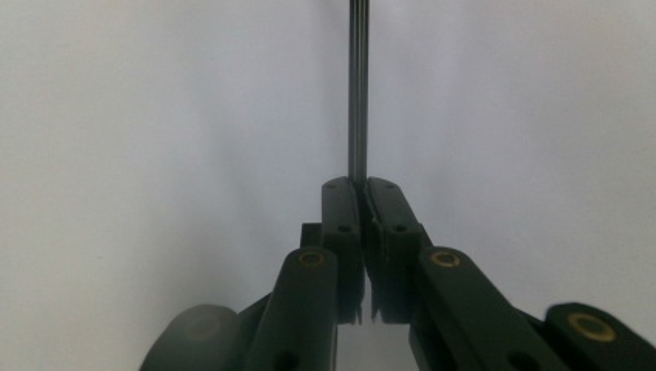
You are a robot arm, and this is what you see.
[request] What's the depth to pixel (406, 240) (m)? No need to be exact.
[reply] Looks like 0.08 m.
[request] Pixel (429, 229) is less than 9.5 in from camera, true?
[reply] yes
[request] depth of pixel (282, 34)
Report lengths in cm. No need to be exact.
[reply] 15 cm, roughly.
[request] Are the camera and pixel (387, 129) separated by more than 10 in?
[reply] no
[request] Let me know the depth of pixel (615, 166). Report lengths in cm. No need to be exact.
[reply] Pixel (615, 166) sits about 13 cm away.
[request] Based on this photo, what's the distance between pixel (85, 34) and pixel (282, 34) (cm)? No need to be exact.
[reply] ~10 cm
